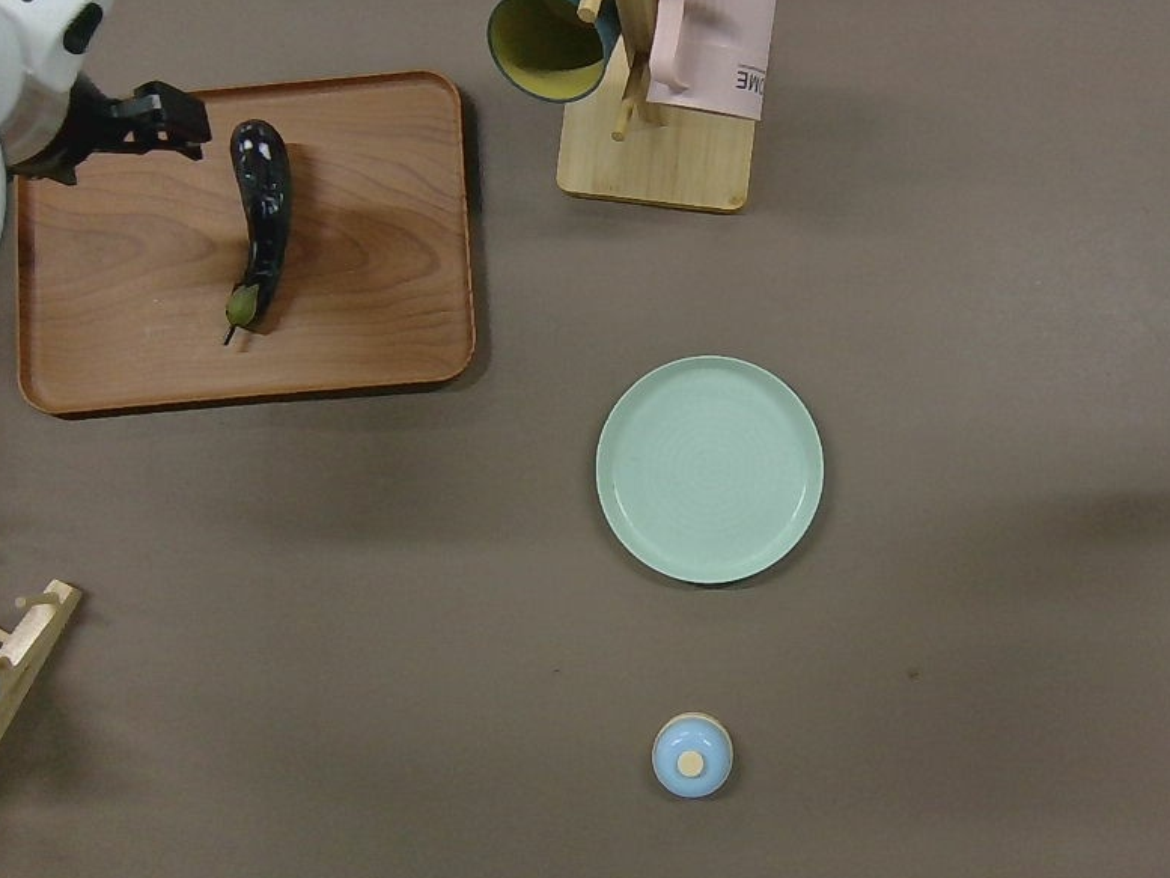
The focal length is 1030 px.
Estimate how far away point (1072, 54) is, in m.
0.88
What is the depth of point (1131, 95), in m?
0.88
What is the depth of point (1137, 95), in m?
0.88
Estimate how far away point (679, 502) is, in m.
0.85
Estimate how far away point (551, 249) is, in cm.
87.1
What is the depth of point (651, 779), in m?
0.82
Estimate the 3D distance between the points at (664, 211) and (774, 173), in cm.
9.9
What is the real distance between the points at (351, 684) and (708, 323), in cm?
41.4
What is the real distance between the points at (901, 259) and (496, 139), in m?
0.36
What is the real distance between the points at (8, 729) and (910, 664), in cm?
72.4
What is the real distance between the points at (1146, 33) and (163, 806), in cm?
103.0
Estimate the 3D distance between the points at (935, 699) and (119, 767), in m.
0.66
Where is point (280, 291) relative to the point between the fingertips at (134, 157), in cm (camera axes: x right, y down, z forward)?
7.0, 8.6, 8.6
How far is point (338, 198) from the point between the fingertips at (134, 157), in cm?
15.0
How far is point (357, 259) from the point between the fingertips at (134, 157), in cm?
17.1
